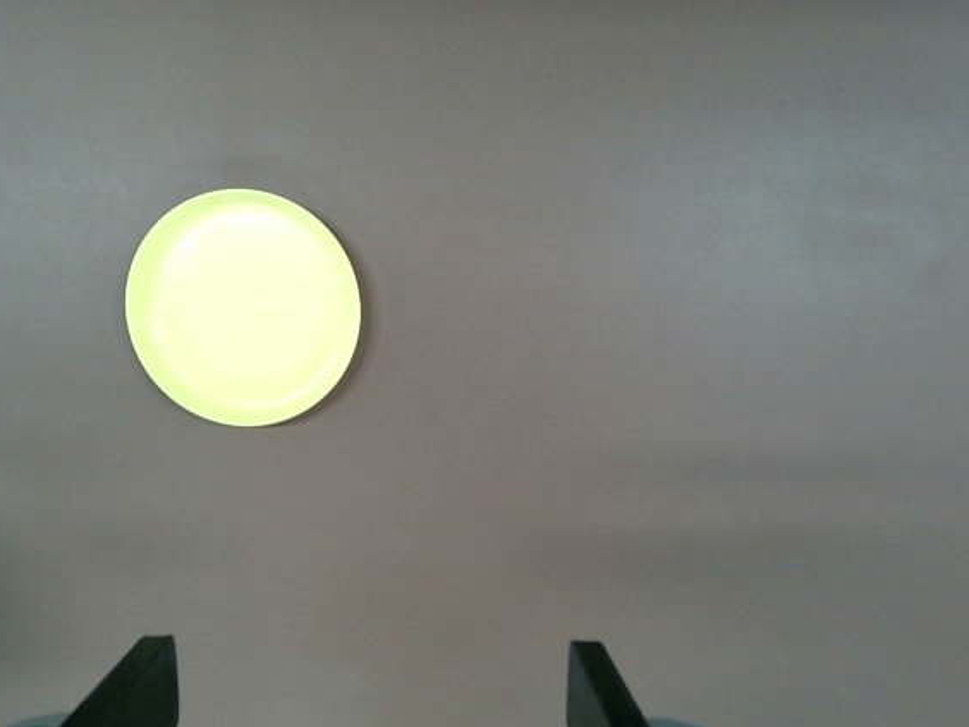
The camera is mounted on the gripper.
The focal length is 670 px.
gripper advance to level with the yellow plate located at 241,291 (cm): 38.3
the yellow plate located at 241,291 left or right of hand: left
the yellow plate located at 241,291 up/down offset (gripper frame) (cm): up 11.5
